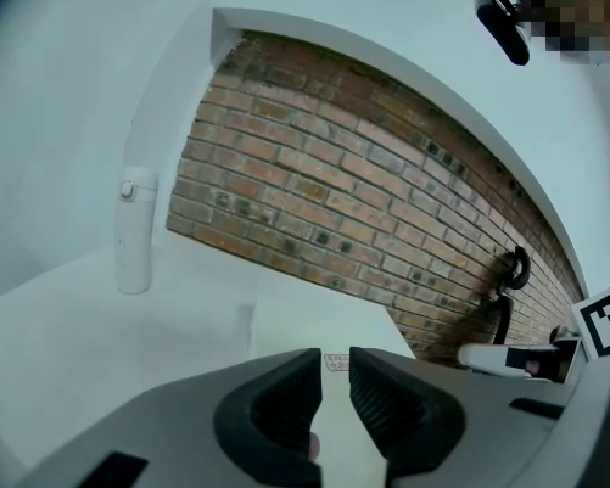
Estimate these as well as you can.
**what is distance of the spot at (492, 151) to the camera
In cm, please.**
roughly 42.4 centimeters

**distance camera the spot at (398, 226)
In cm, please.**
roughly 56.2 centimeters

**Please report the distance between the lens and the spot at (373, 134). In cm, please.**
roughly 50.4 centimeters

**If you stretched a string from the spot at (460, 216) straight to the spot at (251, 163), how long would it be (cm)?**
roughly 75.1 centimeters

